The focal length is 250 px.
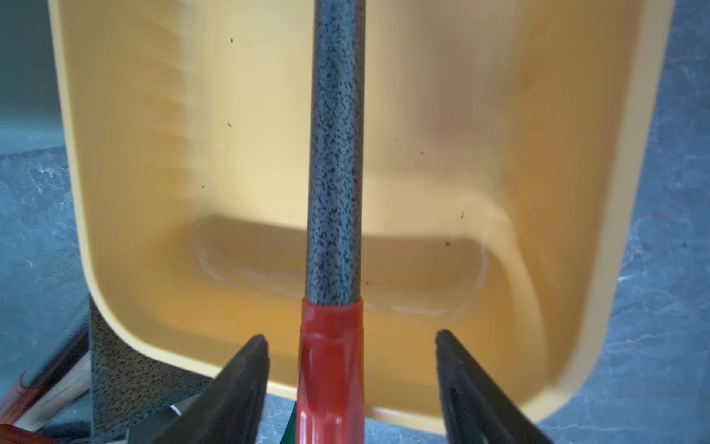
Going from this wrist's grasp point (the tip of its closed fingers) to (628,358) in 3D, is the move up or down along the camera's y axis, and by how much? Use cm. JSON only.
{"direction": "down", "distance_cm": 2.8}

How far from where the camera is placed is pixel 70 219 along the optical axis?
24.6 centimetres

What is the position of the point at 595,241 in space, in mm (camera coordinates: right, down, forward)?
(85, 9, 86)

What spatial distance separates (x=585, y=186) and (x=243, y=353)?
13.5cm

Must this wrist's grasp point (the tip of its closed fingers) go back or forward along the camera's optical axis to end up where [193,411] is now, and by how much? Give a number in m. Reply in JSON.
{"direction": "back", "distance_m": 0.033}

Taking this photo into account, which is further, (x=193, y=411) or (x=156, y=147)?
(x=156, y=147)

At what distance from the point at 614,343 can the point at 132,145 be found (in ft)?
1.02

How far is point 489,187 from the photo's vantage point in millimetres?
151

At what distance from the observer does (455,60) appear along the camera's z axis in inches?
5.74

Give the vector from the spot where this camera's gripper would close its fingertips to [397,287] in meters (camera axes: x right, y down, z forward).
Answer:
(0.033, -0.004, 0.077)

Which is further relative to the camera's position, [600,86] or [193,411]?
[600,86]

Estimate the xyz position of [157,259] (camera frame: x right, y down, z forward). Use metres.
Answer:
(-0.130, 0.028, 0.169)

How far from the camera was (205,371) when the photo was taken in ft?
0.42

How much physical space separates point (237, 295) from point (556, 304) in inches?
7.05

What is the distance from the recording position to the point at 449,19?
14.4cm

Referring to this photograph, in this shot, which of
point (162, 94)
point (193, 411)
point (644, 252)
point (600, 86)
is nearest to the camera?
point (193, 411)

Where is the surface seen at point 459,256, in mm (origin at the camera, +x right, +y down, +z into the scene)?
(71, 25, 159)

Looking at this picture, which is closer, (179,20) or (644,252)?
(644,252)

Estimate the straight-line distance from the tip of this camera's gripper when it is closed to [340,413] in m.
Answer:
0.02

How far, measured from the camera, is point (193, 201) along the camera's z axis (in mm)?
192

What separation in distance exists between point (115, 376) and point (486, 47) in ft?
0.94

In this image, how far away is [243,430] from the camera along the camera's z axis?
0.08 metres

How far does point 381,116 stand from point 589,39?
0.10 meters

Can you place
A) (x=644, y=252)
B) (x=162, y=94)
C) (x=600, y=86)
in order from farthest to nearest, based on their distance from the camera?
(x=162, y=94), (x=644, y=252), (x=600, y=86)

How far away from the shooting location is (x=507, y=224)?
15.0 centimetres

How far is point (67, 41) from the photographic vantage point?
0.12 meters

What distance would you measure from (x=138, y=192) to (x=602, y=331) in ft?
0.79
